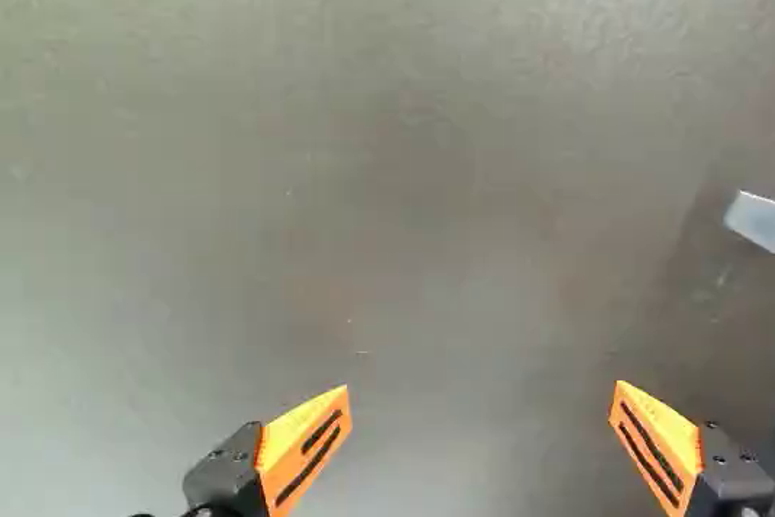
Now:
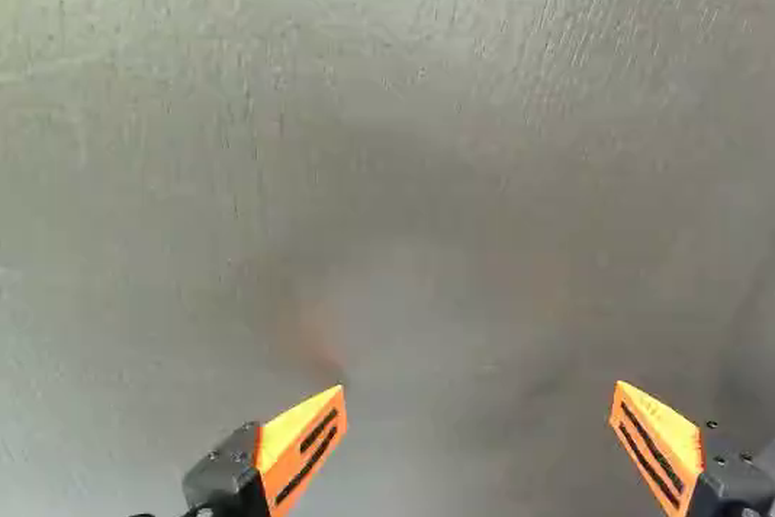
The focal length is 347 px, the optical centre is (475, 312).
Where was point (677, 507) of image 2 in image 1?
on the gripper
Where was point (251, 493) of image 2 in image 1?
on the gripper
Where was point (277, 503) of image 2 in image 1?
on the gripper
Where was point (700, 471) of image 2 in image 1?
on the gripper
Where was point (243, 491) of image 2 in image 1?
on the gripper
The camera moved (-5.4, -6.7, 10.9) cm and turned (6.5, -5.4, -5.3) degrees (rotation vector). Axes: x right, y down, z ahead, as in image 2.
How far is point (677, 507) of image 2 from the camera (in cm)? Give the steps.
In image 1: it moves with the camera, so can't triangulate
Estimated depth ≈ 12.7 cm
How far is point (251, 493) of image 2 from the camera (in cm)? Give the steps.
In image 1: it moves with the camera, so can't triangulate
Estimated depth ≈ 11.1 cm
